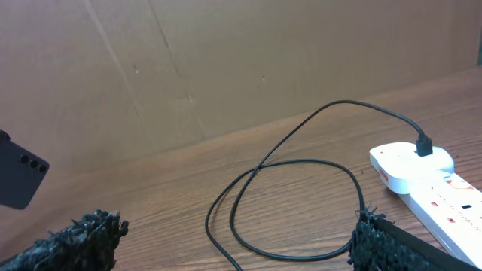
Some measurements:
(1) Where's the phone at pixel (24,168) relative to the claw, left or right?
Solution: Left
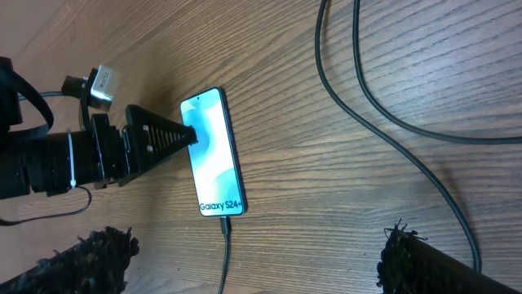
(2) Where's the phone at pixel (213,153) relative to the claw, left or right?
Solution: Left
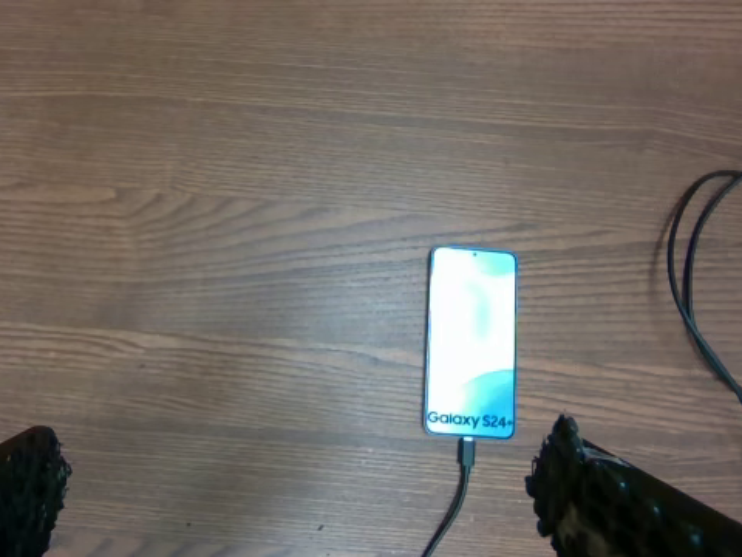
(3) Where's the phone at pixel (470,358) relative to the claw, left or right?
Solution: Right
